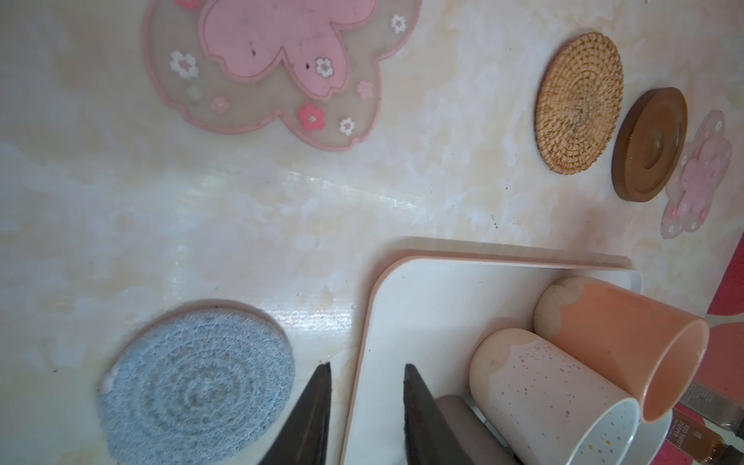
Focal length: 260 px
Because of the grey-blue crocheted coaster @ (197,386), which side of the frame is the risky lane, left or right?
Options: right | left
left
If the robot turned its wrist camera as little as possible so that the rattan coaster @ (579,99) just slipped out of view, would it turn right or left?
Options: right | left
left
